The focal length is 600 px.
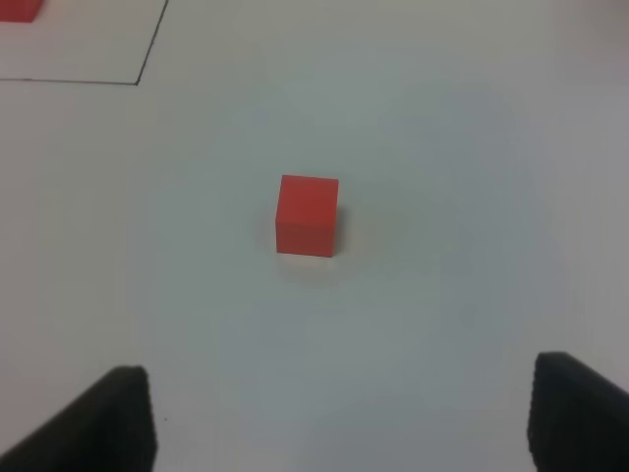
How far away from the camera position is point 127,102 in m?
0.509

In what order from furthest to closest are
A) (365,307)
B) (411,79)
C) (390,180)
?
1. (411,79)
2. (390,180)
3. (365,307)

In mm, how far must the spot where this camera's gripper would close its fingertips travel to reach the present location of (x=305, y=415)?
240

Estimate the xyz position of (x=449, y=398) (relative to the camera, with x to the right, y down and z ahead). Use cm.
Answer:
(7.9, 9.6, 35.7)

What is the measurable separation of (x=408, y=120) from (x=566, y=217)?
149mm

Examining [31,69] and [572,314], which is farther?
[31,69]

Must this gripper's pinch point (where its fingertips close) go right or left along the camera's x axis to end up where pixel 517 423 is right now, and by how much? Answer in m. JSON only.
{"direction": "right", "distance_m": 0.114}

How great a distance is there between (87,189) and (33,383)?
153mm

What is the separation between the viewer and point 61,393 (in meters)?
0.352

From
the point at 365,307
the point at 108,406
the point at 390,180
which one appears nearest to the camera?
the point at 108,406

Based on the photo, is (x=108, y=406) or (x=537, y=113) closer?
(x=108, y=406)

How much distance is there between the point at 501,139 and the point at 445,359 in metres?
0.210

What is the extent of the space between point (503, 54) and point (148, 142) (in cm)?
33.3

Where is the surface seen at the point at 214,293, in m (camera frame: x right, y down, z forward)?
(-0.068, 0.038, 0.397)

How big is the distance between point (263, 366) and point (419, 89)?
0.957 ft

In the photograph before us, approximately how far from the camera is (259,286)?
40.1 centimetres

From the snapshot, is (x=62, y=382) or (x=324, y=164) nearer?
(x=62, y=382)

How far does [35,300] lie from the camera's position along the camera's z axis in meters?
0.390

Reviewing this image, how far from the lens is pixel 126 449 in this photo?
10.5 cm

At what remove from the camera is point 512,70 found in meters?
0.549

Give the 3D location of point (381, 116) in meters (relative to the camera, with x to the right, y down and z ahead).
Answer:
(0.055, -0.102, 0.508)

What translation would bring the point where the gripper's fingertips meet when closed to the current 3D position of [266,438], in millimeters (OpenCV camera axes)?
(-31, 84, 220)

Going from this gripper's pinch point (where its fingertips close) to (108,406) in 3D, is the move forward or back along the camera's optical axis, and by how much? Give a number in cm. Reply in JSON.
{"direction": "back", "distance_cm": 2.1}

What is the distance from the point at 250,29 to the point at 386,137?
18.9 centimetres

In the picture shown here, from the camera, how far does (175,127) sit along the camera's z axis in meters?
0.492

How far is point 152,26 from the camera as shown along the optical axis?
575mm

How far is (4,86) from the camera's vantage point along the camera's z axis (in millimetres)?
517
